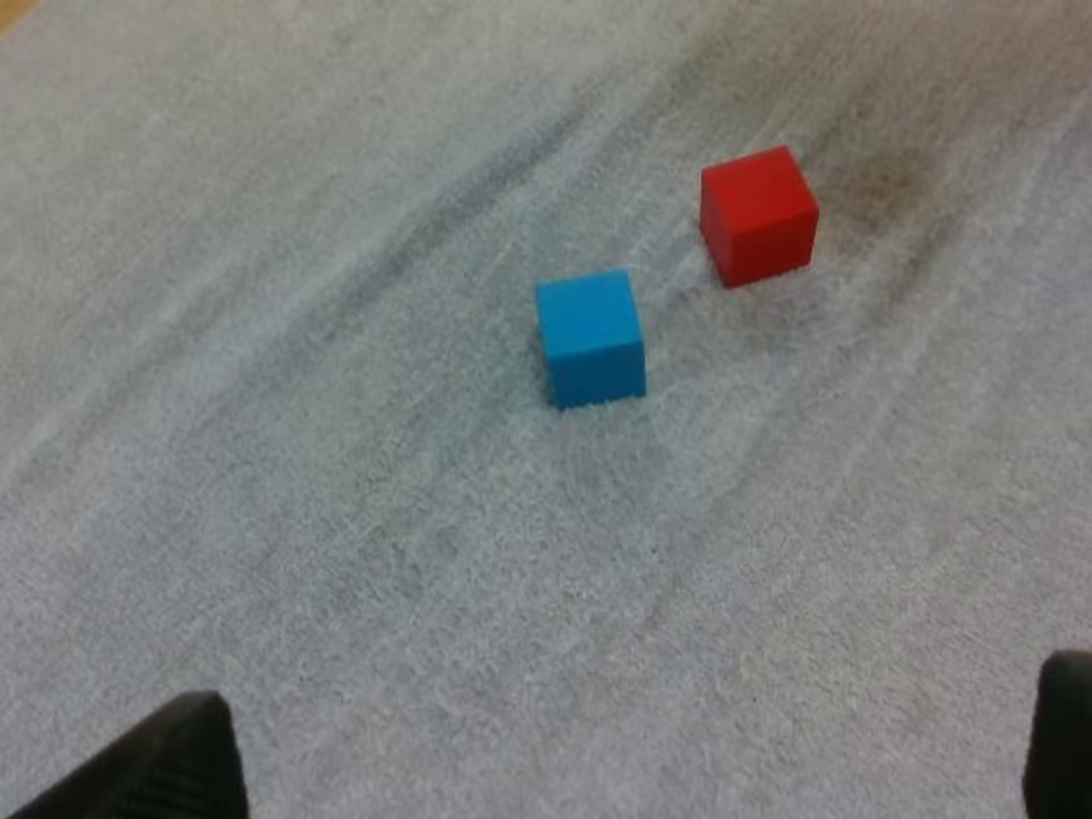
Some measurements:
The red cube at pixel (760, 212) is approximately 4.7 centimeters in width.
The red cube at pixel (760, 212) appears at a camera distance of 40.6 centimeters.
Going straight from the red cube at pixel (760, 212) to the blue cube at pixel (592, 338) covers 8.5 centimeters.
